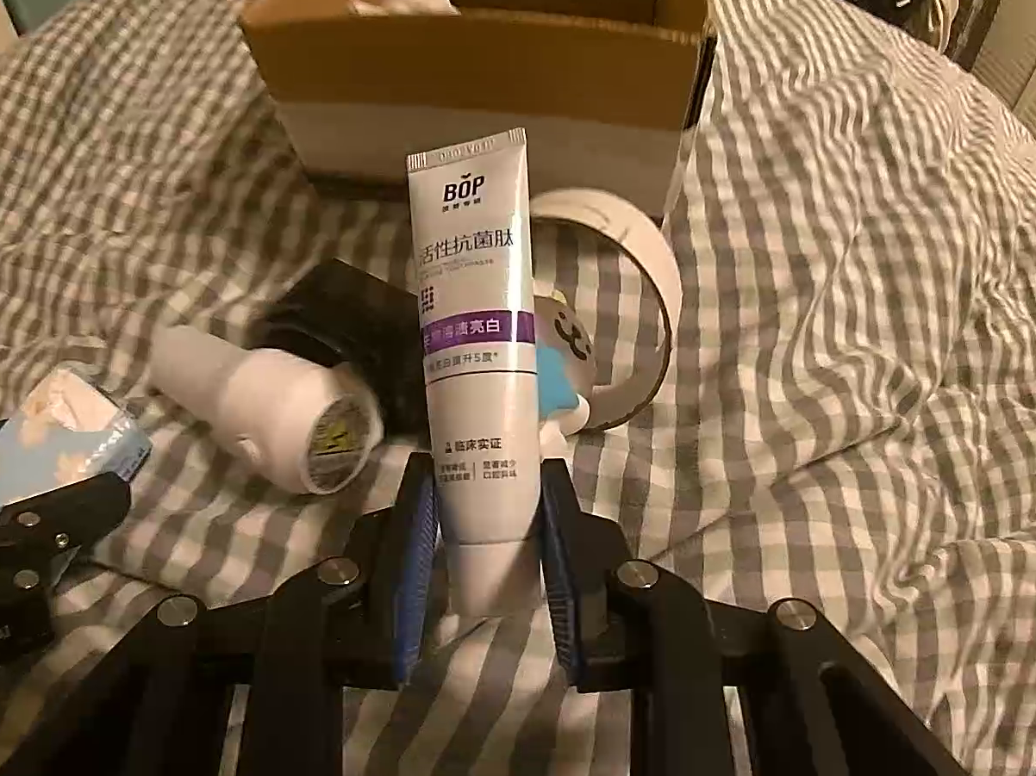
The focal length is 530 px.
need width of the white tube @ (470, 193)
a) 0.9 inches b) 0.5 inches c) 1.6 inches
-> a) 0.9 inches
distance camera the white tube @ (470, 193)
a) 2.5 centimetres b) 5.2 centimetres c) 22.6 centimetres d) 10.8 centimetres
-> d) 10.8 centimetres
